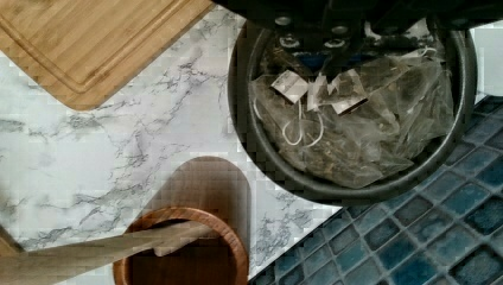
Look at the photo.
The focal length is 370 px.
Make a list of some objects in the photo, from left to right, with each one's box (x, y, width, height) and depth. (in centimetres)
- wooden cutting board: [0, 0, 214, 110]; 34.0 cm
- brown wooden utensil holder: [114, 157, 136, 128]; 27.3 cm
- tea bag: [249, 75, 56, 95]; 22.3 cm
- clear plastic bag: [250, 49, 204, 140]; 21.9 cm
- tea bag: [305, 131, 78, 58]; 22.8 cm
- tea bag: [356, 57, 53, 39]; 21.1 cm

